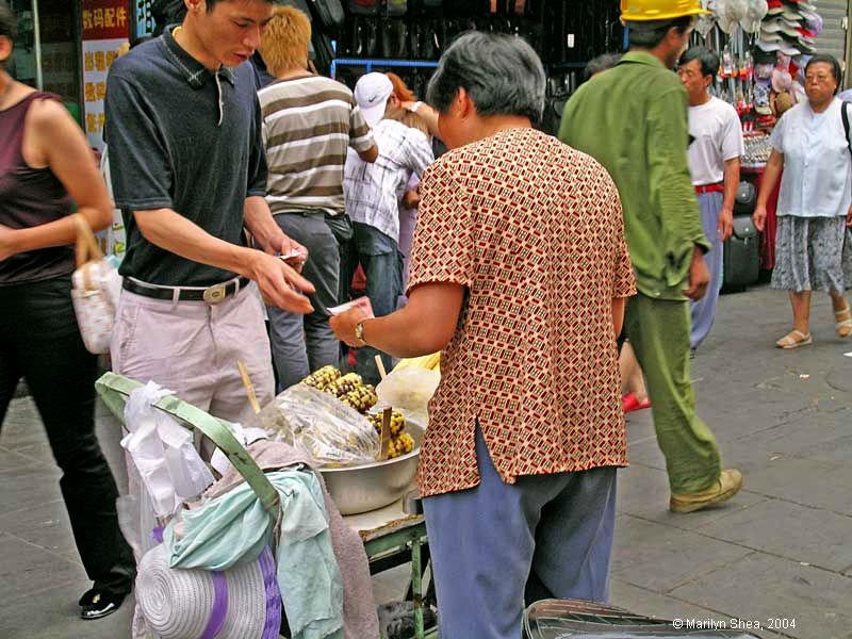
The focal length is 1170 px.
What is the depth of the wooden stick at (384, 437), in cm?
310.5
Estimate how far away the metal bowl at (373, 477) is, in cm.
302.0
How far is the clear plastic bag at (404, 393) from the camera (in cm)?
358.6
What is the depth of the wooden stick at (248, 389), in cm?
329.4
